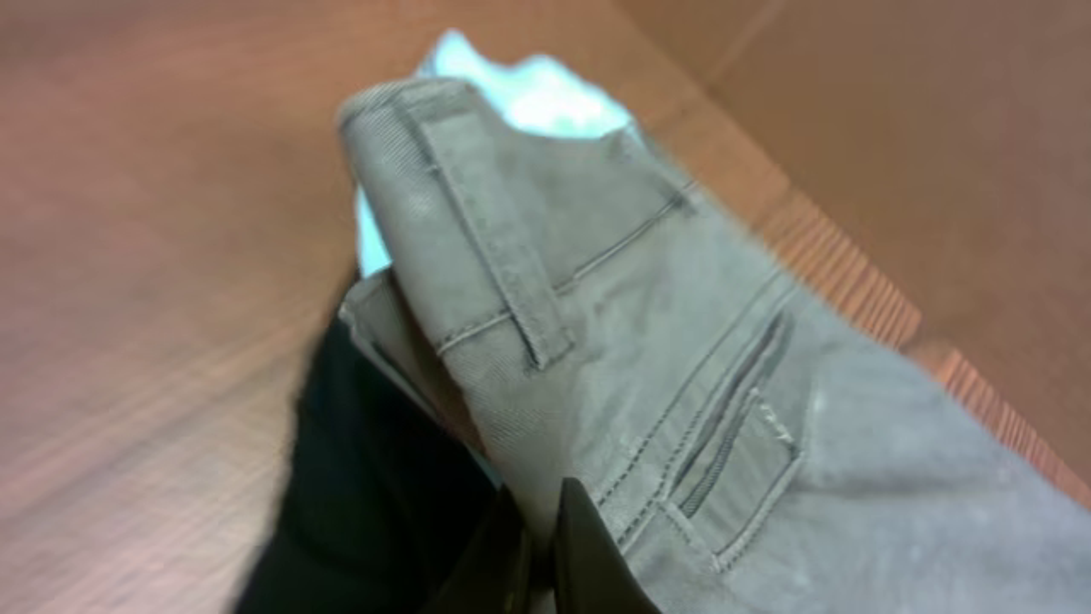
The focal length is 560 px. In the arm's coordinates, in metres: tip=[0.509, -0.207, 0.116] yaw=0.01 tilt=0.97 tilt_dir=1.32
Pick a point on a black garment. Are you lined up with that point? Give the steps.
Black garment: at (367, 497)
Spot straight below the gripper: (427, 550)
Offset right in the image ≈ -0.021 m
Offset up in the image ≈ 0.016 m
Image right, in the arm's axes = (cos(yaw), sin(yaw)) = (cos(0.01), sin(0.01)) = (1.000, 0.010)
Image up, in the arm's axes = (-sin(yaw), cos(yaw)) = (-0.010, 1.000)
Move = offset right * image right + offset up * image up = -0.021 * (1.000, 0.010) + 0.016 * (-0.010, 1.000) = (-0.021, 0.016) m
Target = tip + move = (0.509, -0.207) + (-0.021, 0.016) = (0.488, -0.191) m
Distance to move = sqrt((-0.021)^2 + 0.016^2) = 0.026 m
Lined up (within 0.02 m)? 0.026 >= 0.02, so no
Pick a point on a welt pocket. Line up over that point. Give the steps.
Welt pocket: at (733, 428)
Spot straight below the gripper: (427, 550)
Offset right in the image ≈ 0.108 m
Offset up in the image ≈ 0.045 m
Image right, in the arm's axes = (cos(yaw), sin(yaw)) = (cos(0.01), sin(0.01)) = (1.000, 0.010)
Image up, in the arm's axes = (-sin(yaw), cos(yaw)) = (-0.010, 1.000)
Move = offset right * image right + offset up * image up = 0.108 * (1.000, 0.010) + 0.045 * (-0.010, 1.000) = (0.108, 0.046) m
Target = tip + move = (0.509, -0.207) + (0.108, 0.046) = (0.617, -0.161) m
Distance to move = sqrt(0.108^2 + 0.046^2) = 0.117 m
Already lined up (within 0.02 m)? 0.117 >= 0.02, so no
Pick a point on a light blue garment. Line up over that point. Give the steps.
Light blue garment: at (513, 92)
Spot straight below the gripper: (427, 550)
Offset right in the image ≈ 0.022 m
Offset up in the image ≈ 0.226 m
Image right, in the arm's axes = (cos(yaw), sin(yaw)) = (cos(0.01), sin(0.01)) = (1.000, 0.010)
Image up, in the arm's axes = (-sin(yaw), cos(yaw)) = (-0.010, 1.000)
Move = offset right * image right + offset up * image up = 0.022 * (1.000, 0.010) + 0.226 * (-0.010, 1.000) = (0.020, 0.226) m
Target = tip + move = (0.509, -0.207) + (0.020, 0.226) = (0.529, 0.019) m
Distance to move = sqrt(0.020^2 + 0.226^2) = 0.227 m
Already lined up (within 0.02 m)? 0.227 >= 0.02, so no
